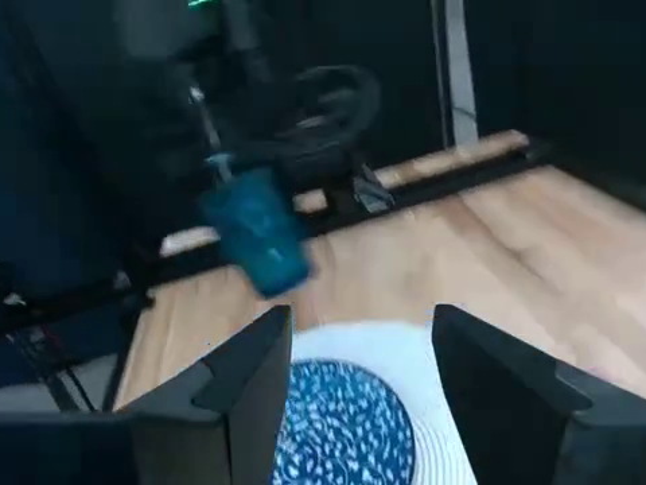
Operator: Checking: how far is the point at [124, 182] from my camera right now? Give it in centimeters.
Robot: Roughly 141.9 centimeters.
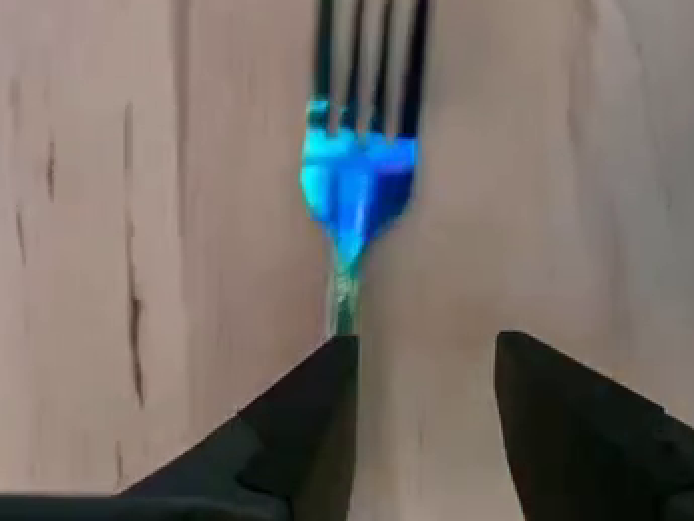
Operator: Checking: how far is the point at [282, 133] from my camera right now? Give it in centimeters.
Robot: Roughly 14.3 centimeters.
